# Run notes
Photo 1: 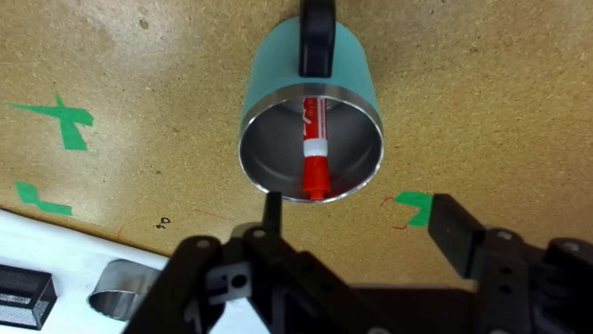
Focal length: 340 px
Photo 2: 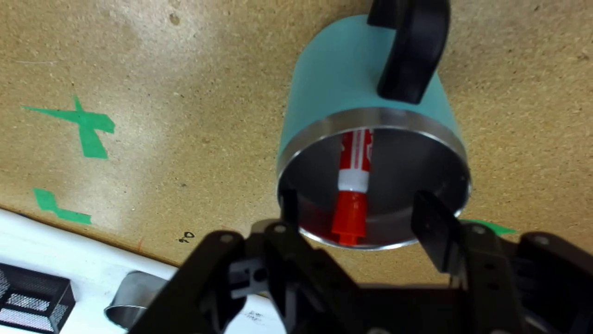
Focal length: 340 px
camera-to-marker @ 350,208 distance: 6.6 inches
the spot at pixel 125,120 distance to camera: 11.4 inches
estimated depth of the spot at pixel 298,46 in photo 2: 8.9 inches
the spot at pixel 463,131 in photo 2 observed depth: 10.3 inches
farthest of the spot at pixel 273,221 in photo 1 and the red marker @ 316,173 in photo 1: The red marker @ 316,173 in photo 1
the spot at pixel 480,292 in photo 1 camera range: 3.3 inches
